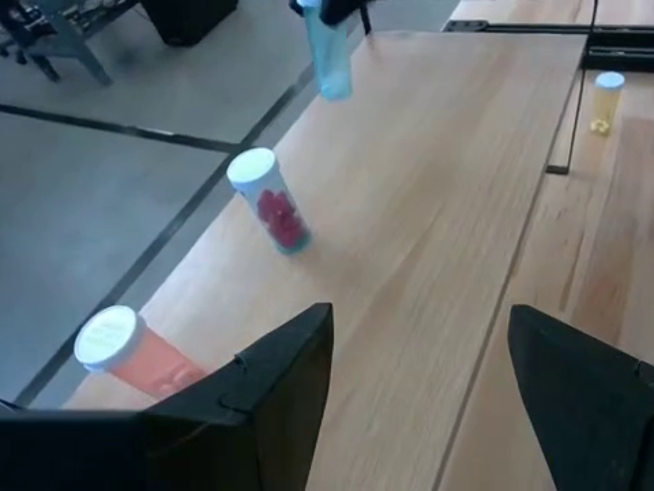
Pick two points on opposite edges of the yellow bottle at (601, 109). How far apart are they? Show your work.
Real size ~ 6.5 cm
Endpoints: (595, 133), (612, 72)
Size in the image = sqrt((612 - 595)**2 + (133 - 72)**2) = 63 px
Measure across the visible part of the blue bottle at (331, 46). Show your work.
Real size ~ 2.1 cm
Endpoints: (312, 51), (347, 43)
Size in the image = sqrt((347 - 312)**2 + (51 - 43)**2) = 36 px
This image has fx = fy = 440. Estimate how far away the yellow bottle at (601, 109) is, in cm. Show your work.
Depth = focal length * real size / size in the image = 440 * 6.5 / 63 = 45.4 cm
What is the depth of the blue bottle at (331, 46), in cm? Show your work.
Depth = focal length * real size / size in the image = 440 * 2.1 / 36 = 25.7 cm
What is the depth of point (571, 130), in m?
0.494
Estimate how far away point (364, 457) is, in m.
0.187
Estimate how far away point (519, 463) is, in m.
0.303
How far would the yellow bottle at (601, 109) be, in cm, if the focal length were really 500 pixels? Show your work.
Depth = focal length * real size / size in the image = 500 * 6.5 / 63 = 51.6 cm
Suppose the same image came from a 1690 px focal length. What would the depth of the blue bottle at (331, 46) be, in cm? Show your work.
Depth = focal length * real size / size in the image = 1690 * 2.1 / 36 = 98.6 cm
